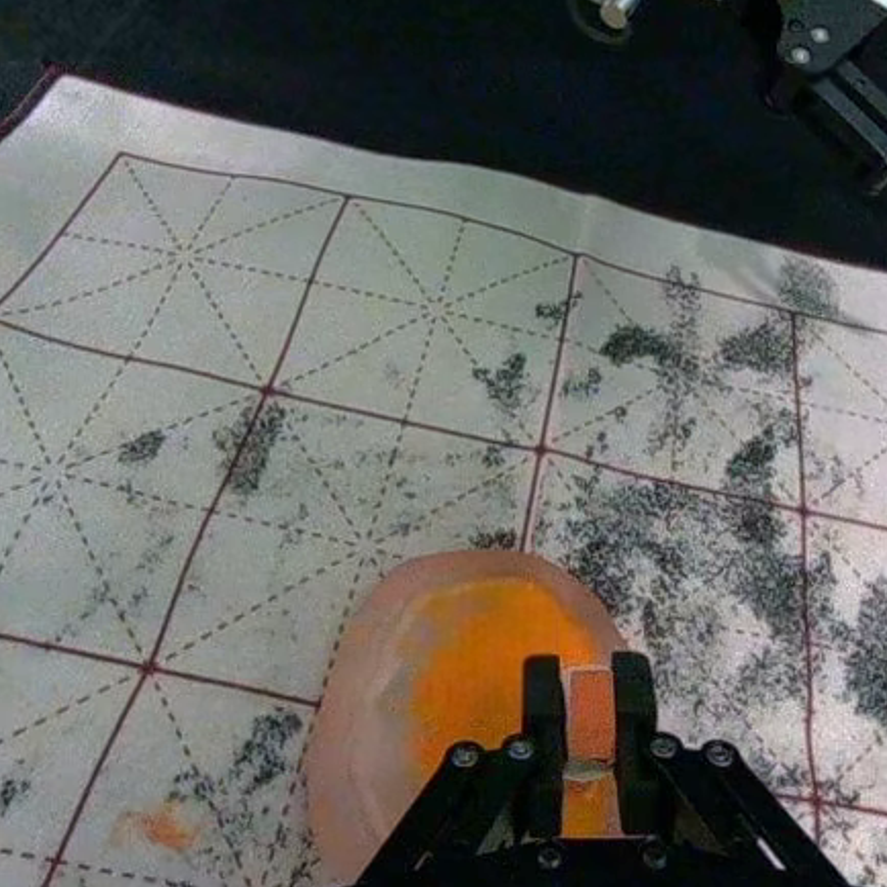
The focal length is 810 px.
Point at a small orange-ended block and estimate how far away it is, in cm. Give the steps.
Position in the image: (589, 691)
Opposite edges: (590, 667), (590, 759)
Span in pixels = 759 − 667 = 92 px
Actual span ≈ 1.7 cm
Distance = focal length × actual span ÷ span in pixels = 810 × 1.7 ÷ 92 = 15.0 cm
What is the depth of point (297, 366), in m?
0.29
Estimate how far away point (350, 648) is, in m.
0.23
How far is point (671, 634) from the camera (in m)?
0.26
